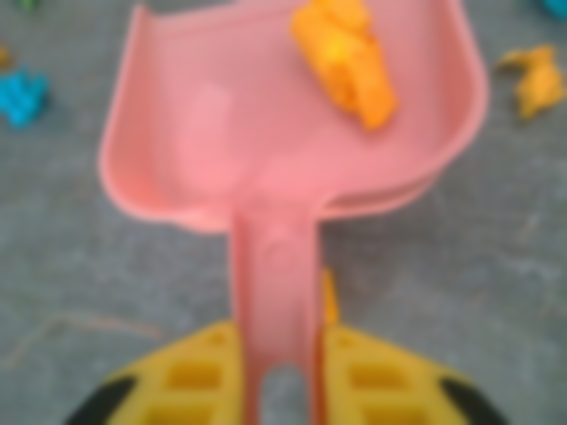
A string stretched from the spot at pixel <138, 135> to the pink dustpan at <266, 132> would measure 5.5 cm.
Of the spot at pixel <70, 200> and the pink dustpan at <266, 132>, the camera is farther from the spot at pixel <70, 200>.
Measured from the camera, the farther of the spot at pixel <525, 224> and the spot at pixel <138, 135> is the spot at pixel <525, 224>.
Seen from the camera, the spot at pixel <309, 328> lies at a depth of 8.6 cm.
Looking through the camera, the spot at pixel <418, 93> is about 13.7 cm away.
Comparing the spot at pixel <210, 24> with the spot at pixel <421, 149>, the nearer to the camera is the spot at pixel <421, 149>.
